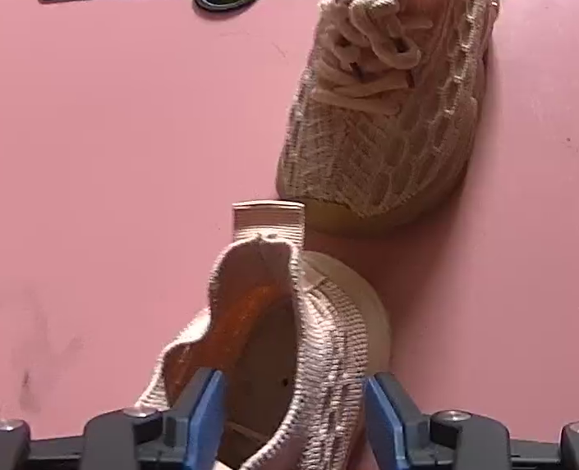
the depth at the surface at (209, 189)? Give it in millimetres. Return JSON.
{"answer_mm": 271}

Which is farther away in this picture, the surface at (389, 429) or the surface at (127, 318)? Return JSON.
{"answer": "surface at (127, 318)"}

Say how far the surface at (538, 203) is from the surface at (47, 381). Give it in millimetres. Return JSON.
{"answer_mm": 221}

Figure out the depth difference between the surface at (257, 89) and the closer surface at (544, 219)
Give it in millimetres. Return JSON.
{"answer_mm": 60}

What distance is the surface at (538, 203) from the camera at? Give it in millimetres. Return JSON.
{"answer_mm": 232}

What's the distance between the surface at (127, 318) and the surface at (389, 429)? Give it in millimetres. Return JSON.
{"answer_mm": 177}

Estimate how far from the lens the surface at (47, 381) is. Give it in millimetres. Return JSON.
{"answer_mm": 250}

